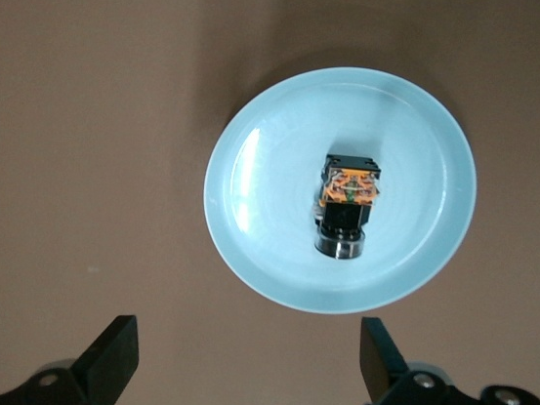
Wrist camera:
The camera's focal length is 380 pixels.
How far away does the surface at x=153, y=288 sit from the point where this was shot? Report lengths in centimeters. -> 32.1 cm
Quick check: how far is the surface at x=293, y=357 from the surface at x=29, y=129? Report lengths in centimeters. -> 28.3 cm
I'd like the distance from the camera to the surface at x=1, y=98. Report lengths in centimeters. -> 25.9 cm
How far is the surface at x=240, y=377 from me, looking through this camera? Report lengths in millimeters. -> 359 mm
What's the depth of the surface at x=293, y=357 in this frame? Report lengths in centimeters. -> 34.5 cm
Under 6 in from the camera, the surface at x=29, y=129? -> No
